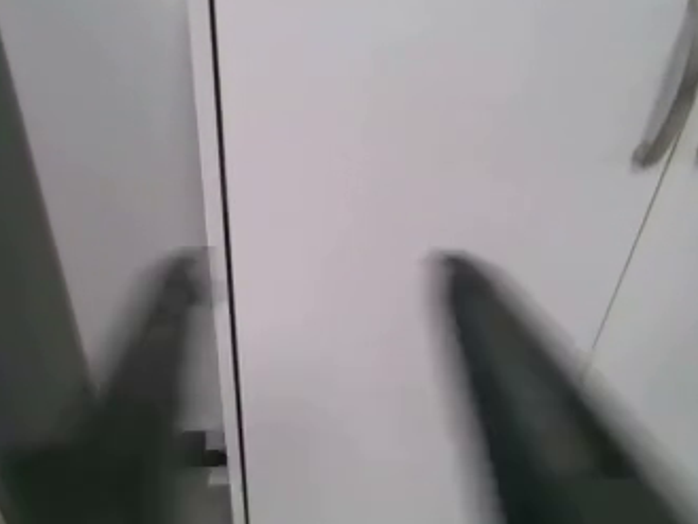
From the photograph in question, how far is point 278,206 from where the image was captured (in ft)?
1.151

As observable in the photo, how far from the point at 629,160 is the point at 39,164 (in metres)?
0.442

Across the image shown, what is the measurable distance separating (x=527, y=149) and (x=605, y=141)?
38 millimetres

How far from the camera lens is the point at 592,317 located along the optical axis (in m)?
0.434

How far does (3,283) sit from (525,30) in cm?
37.0

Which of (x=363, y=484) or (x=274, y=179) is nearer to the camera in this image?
(x=274, y=179)

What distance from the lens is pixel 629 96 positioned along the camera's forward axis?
0.343m

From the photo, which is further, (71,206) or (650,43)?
(71,206)

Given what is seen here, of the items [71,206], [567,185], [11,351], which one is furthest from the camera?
[71,206]

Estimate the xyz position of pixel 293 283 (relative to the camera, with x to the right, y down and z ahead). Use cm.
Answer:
(-3.1, 1.2, 38.4)

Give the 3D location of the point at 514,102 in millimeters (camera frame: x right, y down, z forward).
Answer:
(75, -73, 335)

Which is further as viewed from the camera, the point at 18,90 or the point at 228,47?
the point at 18,90

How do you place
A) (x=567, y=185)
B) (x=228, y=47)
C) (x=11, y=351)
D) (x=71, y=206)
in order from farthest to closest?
1. (x=71, y=206)
2. (x=11, y=351)
3. (x=567, y=185)
4. (x=228, y=47)

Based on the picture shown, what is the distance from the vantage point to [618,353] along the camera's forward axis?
1.501ft

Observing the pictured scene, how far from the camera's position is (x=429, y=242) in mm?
378

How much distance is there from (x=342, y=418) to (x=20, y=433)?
0.785ft

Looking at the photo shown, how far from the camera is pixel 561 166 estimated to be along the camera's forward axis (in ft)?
1.186

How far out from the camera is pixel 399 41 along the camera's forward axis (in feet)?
1.007

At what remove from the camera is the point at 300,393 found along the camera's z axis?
17.56 inches

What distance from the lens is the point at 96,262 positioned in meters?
0.632

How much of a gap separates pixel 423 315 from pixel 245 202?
0.132 metres

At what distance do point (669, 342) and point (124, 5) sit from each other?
17.17 inches

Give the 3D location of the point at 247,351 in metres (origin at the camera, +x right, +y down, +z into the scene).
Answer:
(-0.062, 0.054, 0.413)
